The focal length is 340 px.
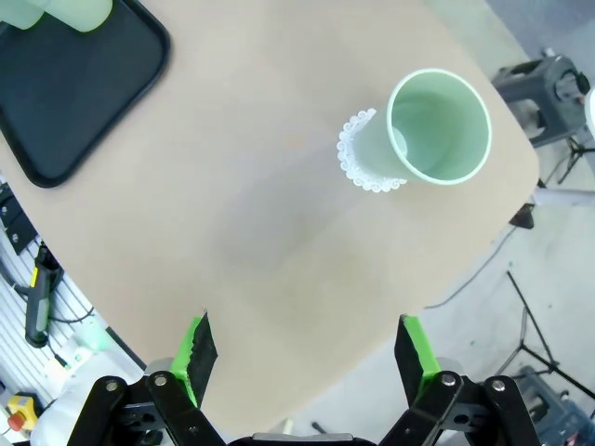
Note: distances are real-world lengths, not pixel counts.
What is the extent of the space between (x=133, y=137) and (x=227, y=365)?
1.003ft

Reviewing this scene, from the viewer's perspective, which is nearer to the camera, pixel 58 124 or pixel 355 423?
pixel 58 124

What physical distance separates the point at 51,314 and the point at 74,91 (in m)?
0.434

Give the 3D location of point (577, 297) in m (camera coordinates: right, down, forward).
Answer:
(1.515, 0.363, 1.396)

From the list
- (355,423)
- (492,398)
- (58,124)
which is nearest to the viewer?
(492,398)

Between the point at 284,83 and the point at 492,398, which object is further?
the point at 284,83

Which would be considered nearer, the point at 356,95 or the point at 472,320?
the point at 356,95

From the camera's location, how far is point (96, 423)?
6.9 centimetres

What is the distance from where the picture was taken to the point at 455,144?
0.273 m

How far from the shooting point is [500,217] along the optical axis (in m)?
0.392

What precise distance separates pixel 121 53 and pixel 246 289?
0.336 m

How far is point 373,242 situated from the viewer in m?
0.391

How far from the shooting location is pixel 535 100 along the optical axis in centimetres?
94.5

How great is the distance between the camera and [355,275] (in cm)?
39.4

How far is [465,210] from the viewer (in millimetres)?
392

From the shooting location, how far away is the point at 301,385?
408mm

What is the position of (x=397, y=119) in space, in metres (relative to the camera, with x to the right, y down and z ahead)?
(0.105, -0.125, 0.351)

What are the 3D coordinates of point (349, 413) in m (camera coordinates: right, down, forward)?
(0.204, 0.801, 1.340)

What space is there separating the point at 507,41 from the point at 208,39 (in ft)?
5.116

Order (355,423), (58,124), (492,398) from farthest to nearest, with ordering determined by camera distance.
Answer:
(355,423) > (58,124) > (492,398)

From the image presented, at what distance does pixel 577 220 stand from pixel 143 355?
1.908 m

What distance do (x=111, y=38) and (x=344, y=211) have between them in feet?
1.226

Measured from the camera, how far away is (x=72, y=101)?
340 millimetres
